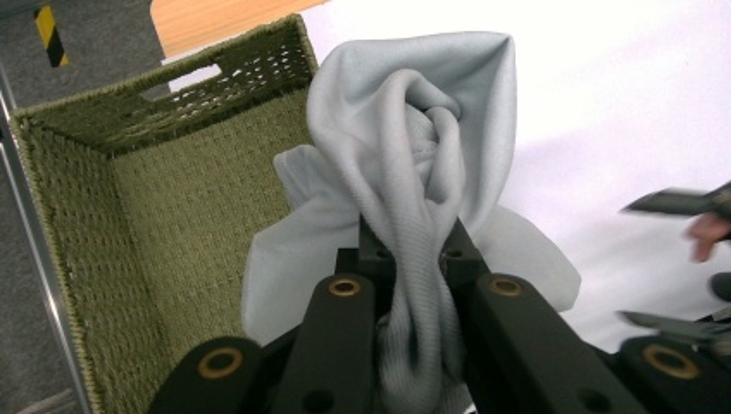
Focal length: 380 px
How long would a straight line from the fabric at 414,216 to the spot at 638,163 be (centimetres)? 46.3 cm
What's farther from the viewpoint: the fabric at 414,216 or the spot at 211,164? the spot at 211,164
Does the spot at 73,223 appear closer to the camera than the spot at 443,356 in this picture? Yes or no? no
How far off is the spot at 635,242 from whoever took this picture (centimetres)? 42.4 cm
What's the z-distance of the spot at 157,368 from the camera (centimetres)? 37.6 cm
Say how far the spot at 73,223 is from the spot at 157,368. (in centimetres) 16.3 cm
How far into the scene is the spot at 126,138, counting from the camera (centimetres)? 40.0 cm
